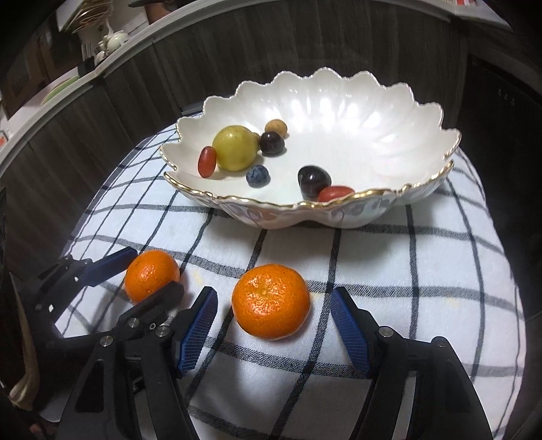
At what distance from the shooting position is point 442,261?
0.117 meters

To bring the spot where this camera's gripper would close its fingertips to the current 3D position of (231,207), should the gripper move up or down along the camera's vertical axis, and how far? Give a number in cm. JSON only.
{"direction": "up", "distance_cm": 5.0}

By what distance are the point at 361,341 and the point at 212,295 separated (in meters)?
0.080

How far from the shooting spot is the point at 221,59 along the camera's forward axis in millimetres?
471

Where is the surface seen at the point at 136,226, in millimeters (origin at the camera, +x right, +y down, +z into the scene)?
(-160, -8, 205)

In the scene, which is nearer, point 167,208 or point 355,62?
point 167,208

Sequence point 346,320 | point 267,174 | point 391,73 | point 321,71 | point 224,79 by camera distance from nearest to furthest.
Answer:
point 346,320
point 267,174
point 321,71
point 391,73
point 224,79

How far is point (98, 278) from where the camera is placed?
11.9cm

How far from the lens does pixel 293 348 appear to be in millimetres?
112

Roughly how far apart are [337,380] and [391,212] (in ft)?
0.440

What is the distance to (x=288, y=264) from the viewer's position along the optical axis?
0.149 metres

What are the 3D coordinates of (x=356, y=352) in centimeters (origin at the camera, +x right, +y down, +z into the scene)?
(3.6, 5.1, 7.4)

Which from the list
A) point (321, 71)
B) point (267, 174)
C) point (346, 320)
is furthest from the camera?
point (321, 71)

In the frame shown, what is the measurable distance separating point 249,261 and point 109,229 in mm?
208

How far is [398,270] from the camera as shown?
12.5 cm

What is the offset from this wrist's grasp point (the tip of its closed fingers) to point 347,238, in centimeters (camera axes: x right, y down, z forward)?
(5.4, -3.2, 2.1)

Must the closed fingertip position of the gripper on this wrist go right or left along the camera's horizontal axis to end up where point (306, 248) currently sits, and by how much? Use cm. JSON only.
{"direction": "right", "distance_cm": 2.3}

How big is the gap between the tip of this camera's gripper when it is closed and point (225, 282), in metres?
0.042

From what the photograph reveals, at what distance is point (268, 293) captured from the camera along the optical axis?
0.103 m

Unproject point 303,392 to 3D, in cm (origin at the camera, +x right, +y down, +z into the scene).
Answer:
(1.7, 9.1, 9.4)

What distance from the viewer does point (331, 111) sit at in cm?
24.9

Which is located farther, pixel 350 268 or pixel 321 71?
pixel 321 71

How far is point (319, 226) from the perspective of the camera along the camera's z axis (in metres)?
0.163

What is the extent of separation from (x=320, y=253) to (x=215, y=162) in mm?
128

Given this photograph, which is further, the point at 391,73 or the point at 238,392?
the point at 391,73

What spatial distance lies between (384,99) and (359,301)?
242 millimetres

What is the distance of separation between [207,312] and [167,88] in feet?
2.725
